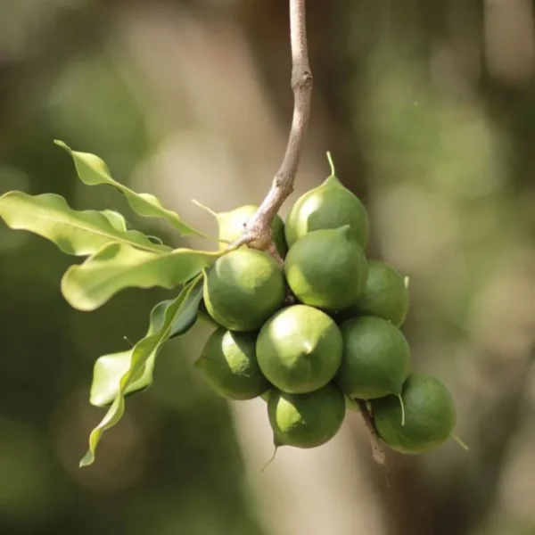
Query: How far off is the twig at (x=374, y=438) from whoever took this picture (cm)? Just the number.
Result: 45.2
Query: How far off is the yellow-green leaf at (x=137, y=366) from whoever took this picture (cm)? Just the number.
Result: 42.7
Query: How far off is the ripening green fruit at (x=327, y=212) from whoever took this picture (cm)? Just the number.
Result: 46.2
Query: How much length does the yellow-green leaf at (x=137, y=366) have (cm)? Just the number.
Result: 8.0
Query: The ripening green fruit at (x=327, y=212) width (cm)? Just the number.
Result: 3.0
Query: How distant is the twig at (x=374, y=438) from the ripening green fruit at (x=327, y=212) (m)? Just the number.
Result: 0.087
